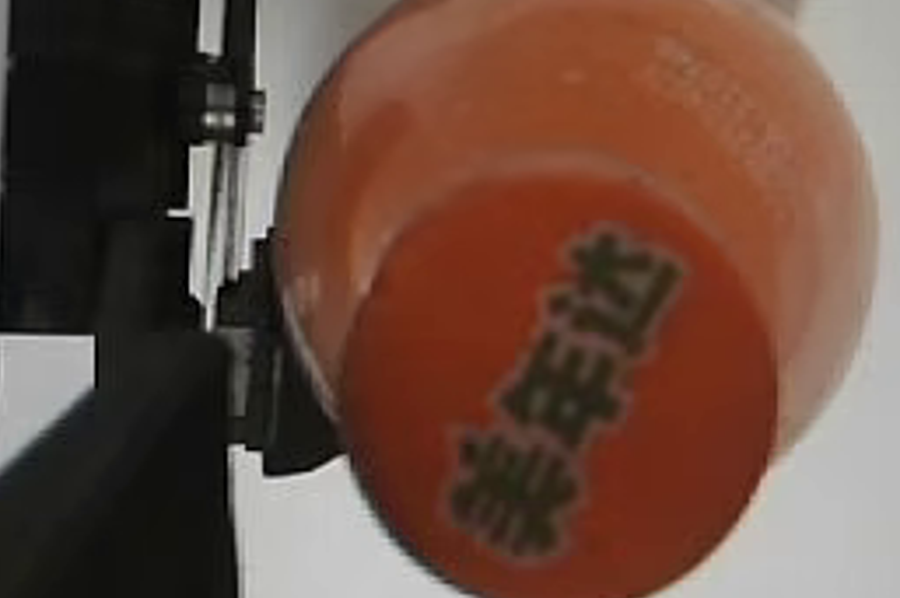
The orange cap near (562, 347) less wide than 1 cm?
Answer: no
